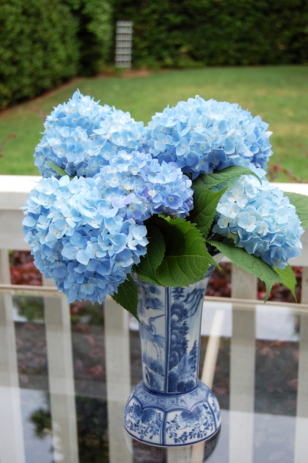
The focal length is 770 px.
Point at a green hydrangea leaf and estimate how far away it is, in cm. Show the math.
Position in the image: (249, 264)
Edge pixels: (208, 241), (280, 282)
Size in pixels = √((280 - 208)² + (282 - 241)²) = 83 px
Real size ≈ 10.7 cm
Distance from the camera = focal length × real size / size in pixels = 770 × 10.7 / 83 = 99.3 cm
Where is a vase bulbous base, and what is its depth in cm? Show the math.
Position in the image: (172, 416)
Edge pixels: (124, 416), (220, 416)
Size in pixels = 220 - 124 = 96 px
Real size ≈ 14.3 cm
Distance from the camera = focal length × real size / size in pixels = 770 × 14.3 / 96 = 114.7 cm
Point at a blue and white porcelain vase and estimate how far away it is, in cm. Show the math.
Position in the image: (171, 369)
Edge pixels: (170, 287), (172, 445)
Size in pixels = √((172 - 170)² + (445 - 287)²) = 158 px
Real size ≈ 23.3 cm
Distance from the camera = focal length × real size / size in pixels = 770 × 23.3 / 158 = 113.6 cm
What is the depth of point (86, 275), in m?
0.940
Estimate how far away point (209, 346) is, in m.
1.478
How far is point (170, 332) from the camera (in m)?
1.111
